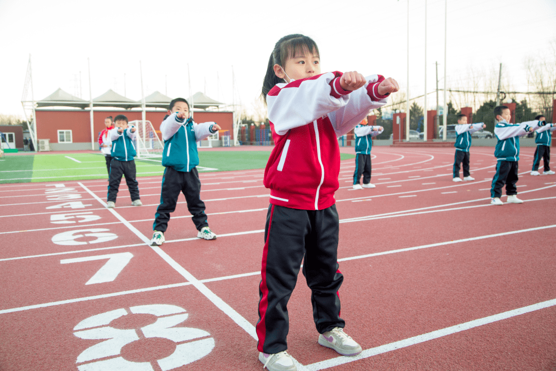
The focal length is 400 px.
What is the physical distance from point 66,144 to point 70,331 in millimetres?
48401

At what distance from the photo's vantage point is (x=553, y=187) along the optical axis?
994 cm

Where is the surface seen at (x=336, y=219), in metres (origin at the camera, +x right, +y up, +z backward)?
(0.36, -0.21, -2.46)

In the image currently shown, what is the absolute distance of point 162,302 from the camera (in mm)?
3309

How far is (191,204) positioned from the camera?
5336 mm

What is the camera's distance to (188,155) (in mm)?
5160

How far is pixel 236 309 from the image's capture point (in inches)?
125

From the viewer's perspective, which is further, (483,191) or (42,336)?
(483,191)

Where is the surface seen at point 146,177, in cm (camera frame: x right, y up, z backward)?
(-472, 29, -1447)

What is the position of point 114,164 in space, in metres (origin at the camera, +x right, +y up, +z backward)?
(-3.41, 0.44, -8.39)

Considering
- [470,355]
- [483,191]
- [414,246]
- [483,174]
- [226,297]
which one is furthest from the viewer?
[483,174]

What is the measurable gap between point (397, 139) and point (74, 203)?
1519 inches

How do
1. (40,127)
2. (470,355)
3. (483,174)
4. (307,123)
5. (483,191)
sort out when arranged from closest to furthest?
(307,123)
(470,355)
(483,191)
(483,174)
(40,127)

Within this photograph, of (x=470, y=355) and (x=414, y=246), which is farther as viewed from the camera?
(x=414, y=246)

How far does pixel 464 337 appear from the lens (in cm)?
266

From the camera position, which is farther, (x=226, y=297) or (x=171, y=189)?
(x=171, y=189)

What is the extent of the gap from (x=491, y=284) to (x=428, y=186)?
24.5 ft

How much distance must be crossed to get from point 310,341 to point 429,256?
7.71 ft

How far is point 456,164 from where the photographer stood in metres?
12.0

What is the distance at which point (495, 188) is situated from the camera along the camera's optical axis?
7.77 meters

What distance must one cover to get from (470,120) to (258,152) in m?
18.1

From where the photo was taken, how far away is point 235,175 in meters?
15.0

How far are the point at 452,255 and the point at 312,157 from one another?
302 centimetres
